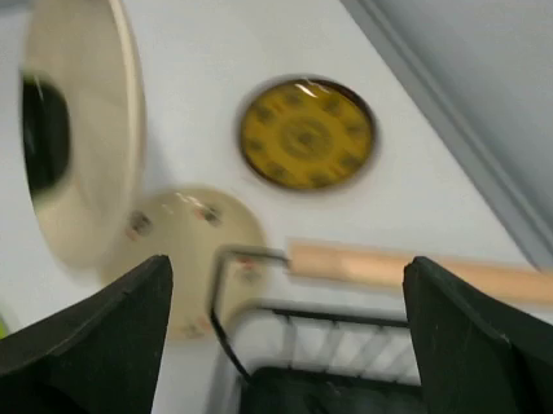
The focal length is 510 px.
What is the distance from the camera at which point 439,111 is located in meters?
0.588

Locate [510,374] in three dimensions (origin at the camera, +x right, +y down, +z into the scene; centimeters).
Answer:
(3.7, 2.6, 7.8)

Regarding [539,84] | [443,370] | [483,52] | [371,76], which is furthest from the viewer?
[371,76]

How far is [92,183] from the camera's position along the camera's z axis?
0.782 ft

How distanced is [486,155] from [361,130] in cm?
14.6

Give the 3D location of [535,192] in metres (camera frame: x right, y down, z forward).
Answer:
(0.279, -0.016, 0.536)

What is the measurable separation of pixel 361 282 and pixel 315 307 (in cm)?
23.1

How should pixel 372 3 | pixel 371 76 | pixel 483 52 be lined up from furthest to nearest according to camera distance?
pixel 372 3
pixel 371 76
pixel 483 52

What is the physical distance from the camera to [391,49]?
24.78 inches

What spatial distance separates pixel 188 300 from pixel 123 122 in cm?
28.2

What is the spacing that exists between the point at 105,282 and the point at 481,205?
1.224 ft

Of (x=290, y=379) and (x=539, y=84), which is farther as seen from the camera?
(x=539, y=84)

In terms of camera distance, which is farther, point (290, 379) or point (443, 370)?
point (290, 379)

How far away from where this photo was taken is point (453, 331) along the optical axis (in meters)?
0.105

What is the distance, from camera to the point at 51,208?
27.1 cm

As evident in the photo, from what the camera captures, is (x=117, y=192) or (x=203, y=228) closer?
(x=117, y=192)

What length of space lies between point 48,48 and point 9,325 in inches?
10.94

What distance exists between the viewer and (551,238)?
0.515m

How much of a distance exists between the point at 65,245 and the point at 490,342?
0.217 metres

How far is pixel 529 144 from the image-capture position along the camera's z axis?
53.0 centimetres

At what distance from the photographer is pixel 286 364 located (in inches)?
17.17

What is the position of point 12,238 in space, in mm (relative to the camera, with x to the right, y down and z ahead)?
(-250, 30, 490)

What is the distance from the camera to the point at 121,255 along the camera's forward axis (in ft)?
1.565
